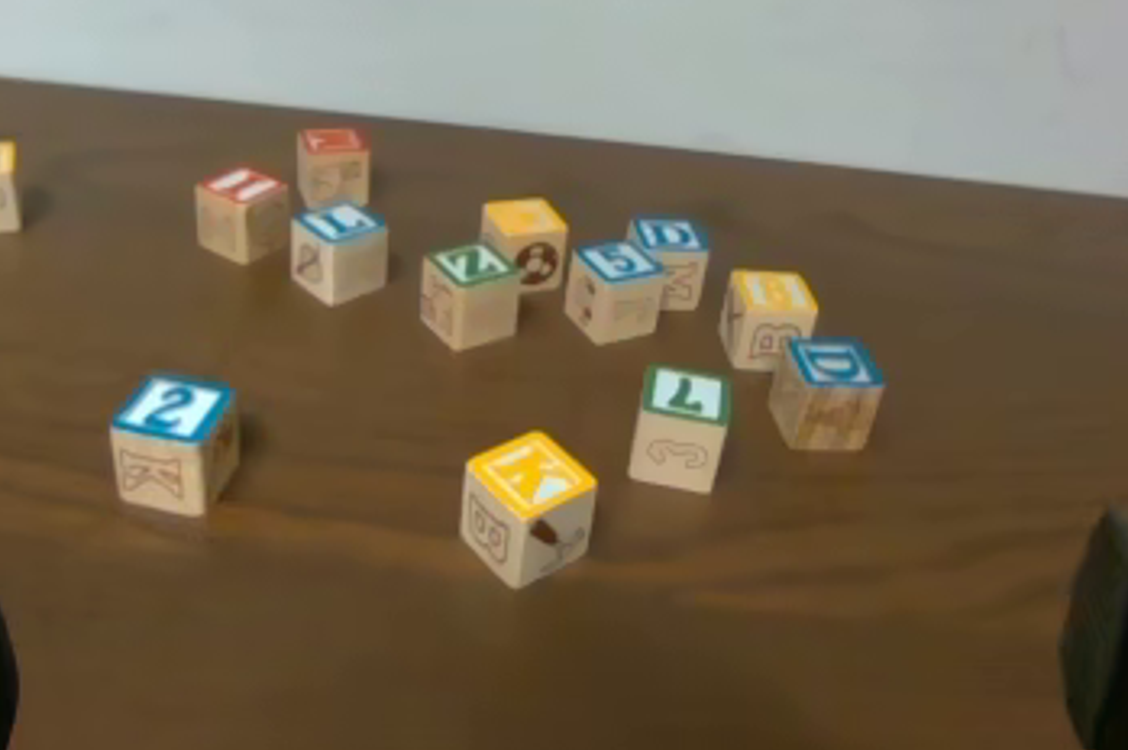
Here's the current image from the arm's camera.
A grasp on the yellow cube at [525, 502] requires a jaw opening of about 4.6 centimeters.
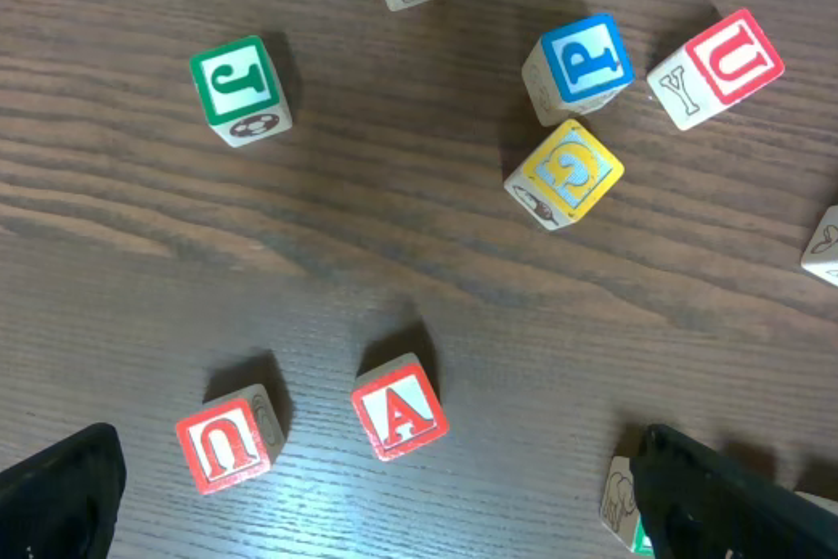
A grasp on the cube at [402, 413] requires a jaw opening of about 2.9 centimeters.
